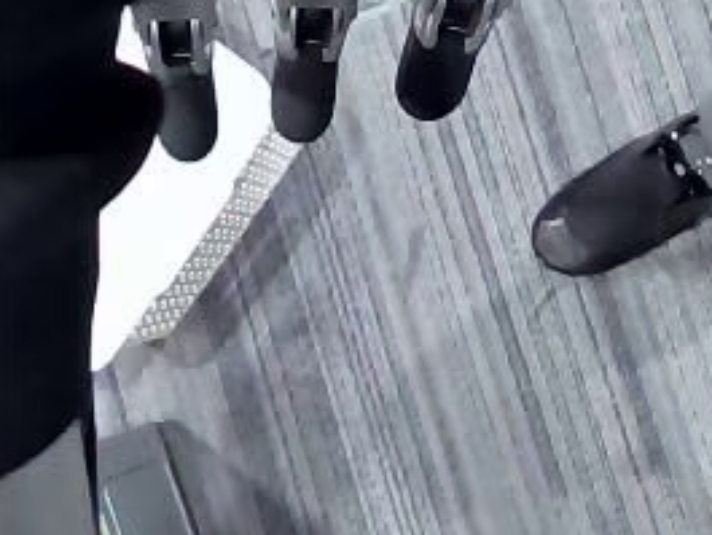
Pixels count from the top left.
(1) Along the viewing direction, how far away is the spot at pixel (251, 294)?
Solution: 69.4 cm
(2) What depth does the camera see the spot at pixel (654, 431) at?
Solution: 62.1 cm
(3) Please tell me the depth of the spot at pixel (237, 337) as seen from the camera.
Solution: 69.7 cm
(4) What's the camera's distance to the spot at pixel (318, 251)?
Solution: 67.8 cm
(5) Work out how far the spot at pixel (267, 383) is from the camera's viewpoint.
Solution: 69.1 cm
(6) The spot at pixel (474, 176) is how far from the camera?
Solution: 64.7 cm
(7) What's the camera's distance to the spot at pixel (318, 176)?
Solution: 67.7 cm
